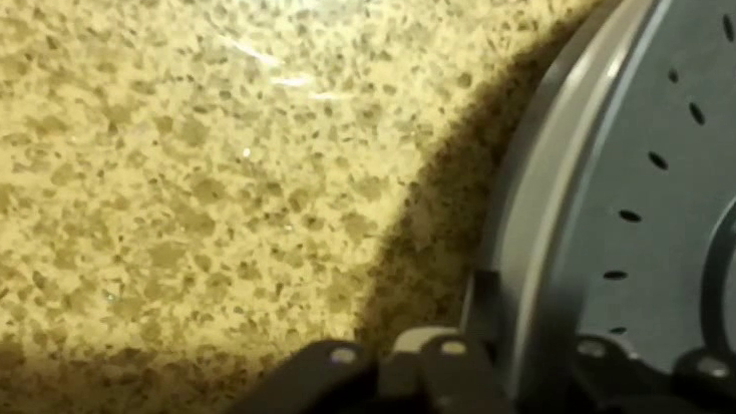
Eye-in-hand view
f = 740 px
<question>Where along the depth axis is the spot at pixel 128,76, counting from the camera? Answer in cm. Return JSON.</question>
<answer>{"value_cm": 18.5}</answer>
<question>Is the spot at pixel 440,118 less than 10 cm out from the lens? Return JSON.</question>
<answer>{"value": false}</answer>
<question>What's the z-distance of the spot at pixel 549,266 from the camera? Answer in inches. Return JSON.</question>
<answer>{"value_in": 4.9}</answer>
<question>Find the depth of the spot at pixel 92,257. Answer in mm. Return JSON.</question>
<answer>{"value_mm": 187}</answer>
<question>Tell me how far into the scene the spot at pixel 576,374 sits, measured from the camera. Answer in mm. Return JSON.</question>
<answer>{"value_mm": 128}</answer>
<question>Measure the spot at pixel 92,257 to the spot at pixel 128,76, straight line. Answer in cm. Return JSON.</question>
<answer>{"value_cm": 4.6}</answer>
